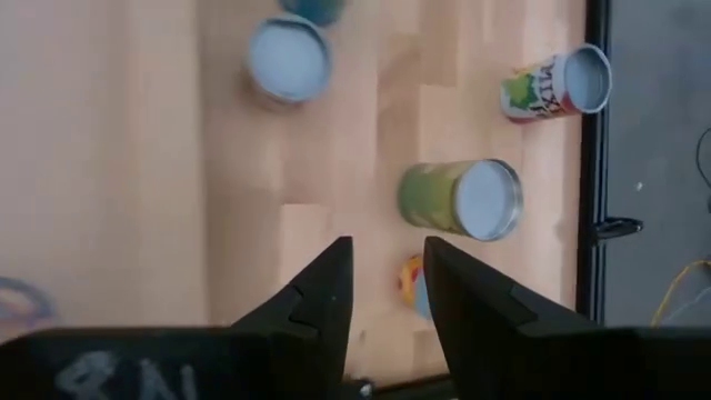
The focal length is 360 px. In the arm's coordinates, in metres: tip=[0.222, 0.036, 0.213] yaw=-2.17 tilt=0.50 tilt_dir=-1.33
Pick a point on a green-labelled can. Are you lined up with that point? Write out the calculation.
Green-labelled can: pixel (460, 198)
Spot straight below the gripper: (281, 220)
Gap right in the picture ≈ 0.123 m
Gap up in the picture ≈ 0.020 m
Picture right, in the arm's axes = (cos(yaw), sin(yaw)) = (cos(-2.17), sin(-2.17)) = (-0.564, -0.826)
Picture up, in the arm's axes = (-sin(yaw), cos(yaw)) = (0.826, -0.564)
Move = gap right · picture right + gap up · picture up = 0.123 · (-0.564, -0.826) + 0.020 · (0.826, -0.564) = (-0.053, -0.113) m
Goal = tip + move = (0.222, 0.036) + (-0.053, -0.113) = (0.169, -0.077) m
Length of the move = √((-0.053)² + (-0.113)²) = 0.125 m
Lined up (within 0.02 m)? 0.125 ≥ 0.02, so no
